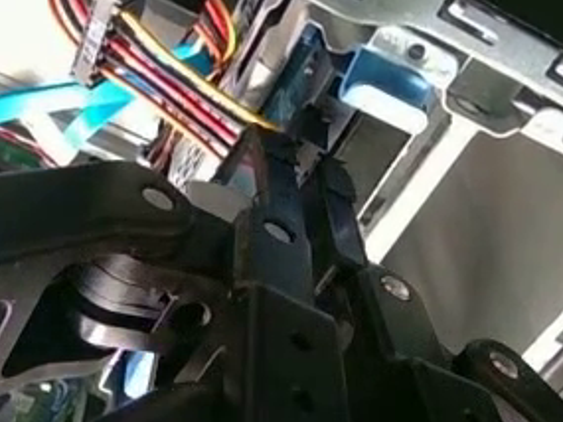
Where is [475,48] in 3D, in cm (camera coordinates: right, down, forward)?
(3.2, -2.7, 13.4)

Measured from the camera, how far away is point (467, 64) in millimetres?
153

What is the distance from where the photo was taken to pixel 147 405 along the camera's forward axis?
81 millimetres

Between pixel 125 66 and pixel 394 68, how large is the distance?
0.177 feet

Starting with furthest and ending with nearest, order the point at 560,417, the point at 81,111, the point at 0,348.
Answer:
the point at 81,111 > the point at 560,417 > the point at 0,348

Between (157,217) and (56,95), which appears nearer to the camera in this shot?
(157,217)

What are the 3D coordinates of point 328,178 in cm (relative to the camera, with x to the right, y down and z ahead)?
(0.9, -0.6, 15.4)

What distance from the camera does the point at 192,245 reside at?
11.5 cm

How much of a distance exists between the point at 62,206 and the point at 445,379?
0.177 feet

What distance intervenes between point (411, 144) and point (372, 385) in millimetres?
66

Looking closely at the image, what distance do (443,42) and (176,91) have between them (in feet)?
0.17

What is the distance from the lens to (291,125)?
158 millimetres

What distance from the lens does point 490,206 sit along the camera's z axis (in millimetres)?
257

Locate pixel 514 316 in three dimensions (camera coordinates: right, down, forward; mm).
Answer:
(65, 29, 221)

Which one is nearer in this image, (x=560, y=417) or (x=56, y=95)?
(x=560, y=417)

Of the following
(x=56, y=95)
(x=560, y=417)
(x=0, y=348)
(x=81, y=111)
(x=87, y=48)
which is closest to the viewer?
(x=0, y=348)

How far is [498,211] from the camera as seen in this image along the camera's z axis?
251 millimetres

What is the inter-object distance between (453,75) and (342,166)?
0.03m

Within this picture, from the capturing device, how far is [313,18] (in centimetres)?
15.5

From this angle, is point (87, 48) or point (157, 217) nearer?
point (157, 217)

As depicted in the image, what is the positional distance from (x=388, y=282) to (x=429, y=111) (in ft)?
0.13

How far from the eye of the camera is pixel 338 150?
16.2 centimetres

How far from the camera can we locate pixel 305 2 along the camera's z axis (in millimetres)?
161
